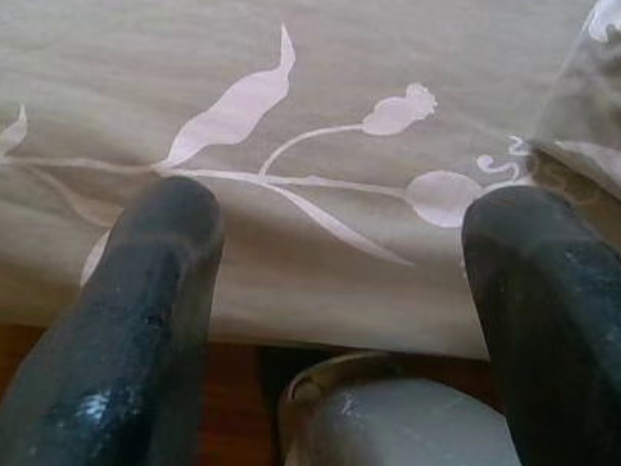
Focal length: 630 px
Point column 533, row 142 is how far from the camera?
Maybe 24.0 cm.
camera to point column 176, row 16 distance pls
Somewhere near 24.0 cm.
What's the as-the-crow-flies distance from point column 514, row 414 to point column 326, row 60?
18.4 cm
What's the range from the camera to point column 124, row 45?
Close to 23.8 cm.
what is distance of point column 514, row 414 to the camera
The depth is 8.6 cm.
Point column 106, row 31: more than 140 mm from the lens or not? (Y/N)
Y
